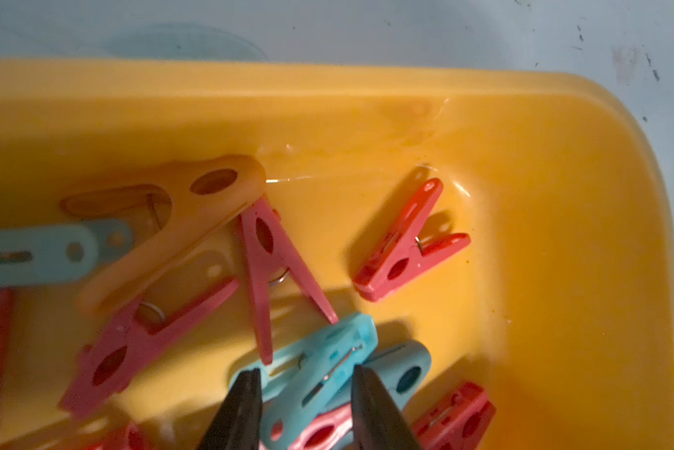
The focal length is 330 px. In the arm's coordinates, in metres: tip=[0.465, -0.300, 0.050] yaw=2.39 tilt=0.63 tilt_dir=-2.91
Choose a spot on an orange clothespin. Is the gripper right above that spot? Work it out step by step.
Orange clothespin: pixel (177, 229)
Going straight down, the gripper lands at: (276, 335)
Gap right in the picture ≈ -0.035 m
Gap up in the picture ≈ 0.039 m
Picture right, in the arm's axes = (cos(yaw), sin(yaw)) = (cos(2.39), sin(2.39)) = (-0.731, 0.683)
Picture up, in the arm's axes = (-sin(yaw), cos(yaw)) = (-0.683, -0.731)
Move = gap right · picture right + gap up · picture up = -0.035 · (-0.731, 0.683) + 0.039 · (-0.683, -0.731) = (-0.001, -0.052) m
Goal = tip + move = (0.465, -0.300) + (-0.001, -0.052) = (0.464, -0.352) m
Length of the move = √((-0.001)² + (-0.052)²) = 0.052 m
Lined up (within 0.02 m)? 0.052 ≥ 0.02, so no
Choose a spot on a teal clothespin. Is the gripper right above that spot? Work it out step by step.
Teal clothespin: pixel (335, 345)
Going straight down, the gripper lands at: (276, 335)
Gap right in the picture ≈ 0.020 m
Gap up in the picture ≈ -0.003 m
Picture right, in the arm's axes = (cos(yaw), sin(yaw)) = (cos(2.39), sin(2.39)) = (-0.731, 0.683)
Picture up, in the arm's axes = (-sin(yaw), cos(yaw)) = (-0.683, -0.731)
Move = gap right · picture right + gap up · picture up = 0.020 · (-0.731, 0.683) + (-0.003) · (-0.683, -0.731) = (-0.013, 0.016) m
Goal = tip + move = (0.465, -0.300) + (-0.013, 0.016) = (0.452, -0.284) m
Length of the move = √((-0.013)² + 0.016²) = 0.021 m
Lined up (within 0.02 m)? 0.021 ≥ 0.02, so no
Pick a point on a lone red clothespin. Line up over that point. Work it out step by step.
Lone red clothespin: pixel (407, 244)
Going straight down, the gripper lands at: (276, 335)
Gap right in the picture ≈ 0.053 m
Gap up in the picture ≈ 0.029 m
Picture right, in the arm's axes = (cos(yaw), sin(yaw)) = (cos(2.39), sin(2.39)) = (-0.731, 0.683)
Picture up, in the arm's axes = (-sin(yaw), cos(yaw)) = (-0.683, -0.731)
Move = gap right · picture right + gap up · picture up = 0.053 · (-0.731, 0.683) + 0.029 · (-0.683, -0.731) = (-0.059, 0.015) m
Goal = tip + move = (0.465, -0.300) + (-0.059, 0.015) = (0.406, -0.285) m
Length of the move = √((-0.059)² + 0.015²) = 0.061 m
Lined up before moving (within 0.02 m)? 0.061 ≥ 0.02, so no
